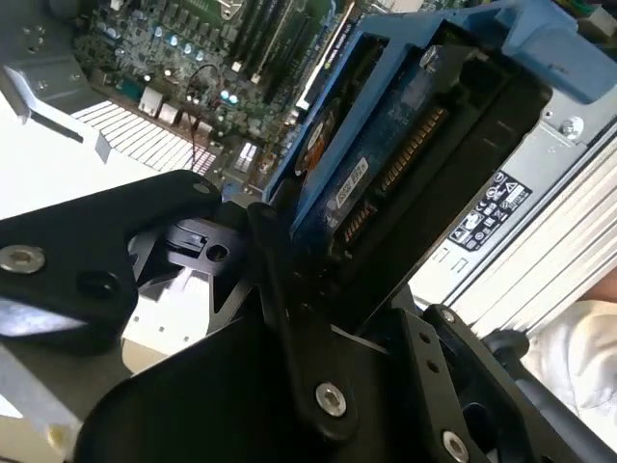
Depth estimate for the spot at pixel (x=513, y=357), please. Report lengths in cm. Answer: The camera is 55.8 centimetres from the spot at pixel (x=513, y=357).
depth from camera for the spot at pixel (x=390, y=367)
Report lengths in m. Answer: Maybe 0.089 metres.
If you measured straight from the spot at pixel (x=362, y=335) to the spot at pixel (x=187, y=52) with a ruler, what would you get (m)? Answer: Close to 0.345 metres.
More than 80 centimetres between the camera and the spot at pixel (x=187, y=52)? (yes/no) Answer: no
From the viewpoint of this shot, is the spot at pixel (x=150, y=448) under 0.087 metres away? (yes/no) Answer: yes
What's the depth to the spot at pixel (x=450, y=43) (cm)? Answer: 8.9 centimetres from the camera.
